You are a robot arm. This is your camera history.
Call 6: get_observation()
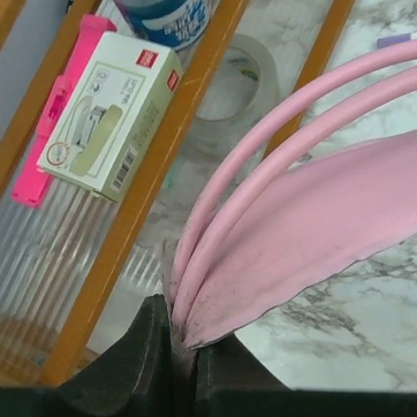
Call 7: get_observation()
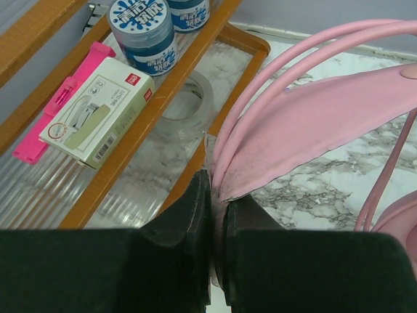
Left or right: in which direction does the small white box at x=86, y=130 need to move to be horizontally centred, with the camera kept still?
Right

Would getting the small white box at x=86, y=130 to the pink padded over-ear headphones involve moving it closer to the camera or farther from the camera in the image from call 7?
Closer

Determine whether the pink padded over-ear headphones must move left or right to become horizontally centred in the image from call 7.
Left

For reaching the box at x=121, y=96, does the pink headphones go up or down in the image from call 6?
Up

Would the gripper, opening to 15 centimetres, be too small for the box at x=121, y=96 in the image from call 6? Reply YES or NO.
NO

